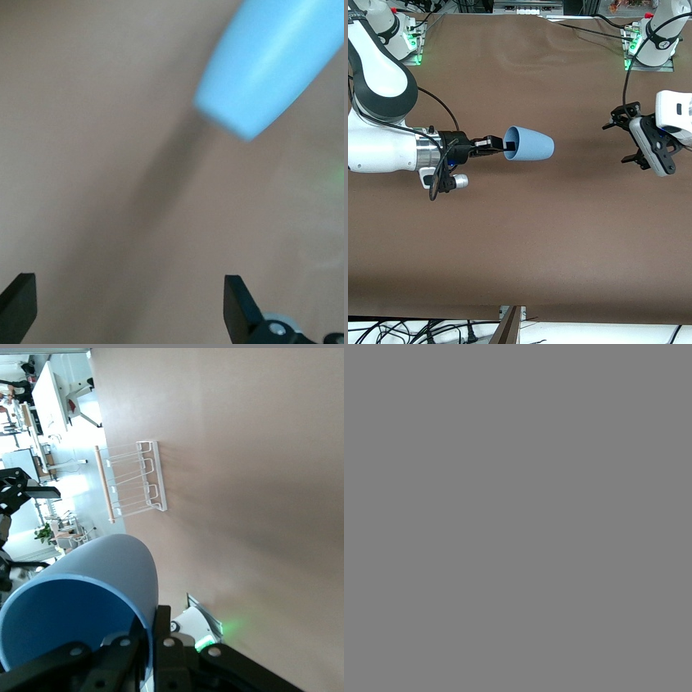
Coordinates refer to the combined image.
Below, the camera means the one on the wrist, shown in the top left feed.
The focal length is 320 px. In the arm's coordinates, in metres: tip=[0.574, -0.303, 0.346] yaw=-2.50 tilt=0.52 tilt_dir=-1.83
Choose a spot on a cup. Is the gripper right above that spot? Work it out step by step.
Cup: at (277, 45)
Going straight down, the gripper lands at: (49, 250)
Gap right in the picture ≈ 0.101 m
Gap up in the picture ≈ 0.150 m
Picture right, in the arm's axes = (cos(yaw), sin(yaw)) = (cos(-2.50), sin(-2.50)) = (-0.801, -0.598)
Picture up, in the arm's axes = (-sin(yaw), cos(yaw)) = (0.598, -0.801)
Move = gap right × picture right + gap up × picture up = 0.101 × (-0.801, -0.598) + 0.150 × (0.598, -0.801) = (0.009, -0.181) m
Target = tip + move = (0.574, -0.303) + (0.009, -0.181) = (0.583, -0.484) m
Distance to move = √(0.009² + (-0.181)²) = 0.181 m
Lined up (within 0.02 m)? 0.181 ≥ 0.02, so no
